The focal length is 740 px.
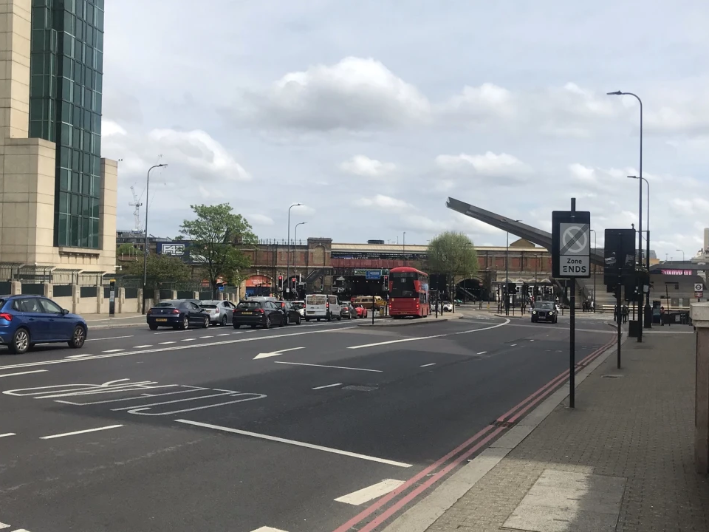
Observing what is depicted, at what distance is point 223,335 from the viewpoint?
30.5m

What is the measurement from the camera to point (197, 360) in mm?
19534

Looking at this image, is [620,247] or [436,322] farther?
[436,322]

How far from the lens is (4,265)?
4409 centimetres

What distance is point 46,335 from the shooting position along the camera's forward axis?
21.0 metres

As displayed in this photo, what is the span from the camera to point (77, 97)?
57539mm

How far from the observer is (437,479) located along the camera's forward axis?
8086 mm

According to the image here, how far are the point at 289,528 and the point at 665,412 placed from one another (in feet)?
28.0

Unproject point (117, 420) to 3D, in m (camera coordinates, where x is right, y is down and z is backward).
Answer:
(-3.37, 2.19, -10.66)

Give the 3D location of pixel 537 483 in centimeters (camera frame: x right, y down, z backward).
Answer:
(188, 223, -761)

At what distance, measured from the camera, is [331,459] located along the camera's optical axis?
29.0ft

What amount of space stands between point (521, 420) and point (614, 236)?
12433 millimetres

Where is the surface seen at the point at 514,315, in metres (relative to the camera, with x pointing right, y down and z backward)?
(15.76, 4.84, -73.09)

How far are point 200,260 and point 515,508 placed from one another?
72.3 m

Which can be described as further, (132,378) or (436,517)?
(132,378)

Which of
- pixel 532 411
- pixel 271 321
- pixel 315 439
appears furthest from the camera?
pixel 271 321

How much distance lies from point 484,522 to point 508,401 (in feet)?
27.0

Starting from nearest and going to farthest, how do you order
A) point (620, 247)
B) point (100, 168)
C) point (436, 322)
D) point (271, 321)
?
point (620, 247), point (271, 321), point (436, 322), point (100, 168)

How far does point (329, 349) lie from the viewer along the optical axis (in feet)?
78.6

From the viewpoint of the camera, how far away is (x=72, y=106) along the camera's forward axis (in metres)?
57.0

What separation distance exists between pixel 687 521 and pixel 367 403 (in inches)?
296

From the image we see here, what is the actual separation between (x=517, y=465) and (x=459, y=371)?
11048 mm

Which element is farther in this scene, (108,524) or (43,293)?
(43,293)
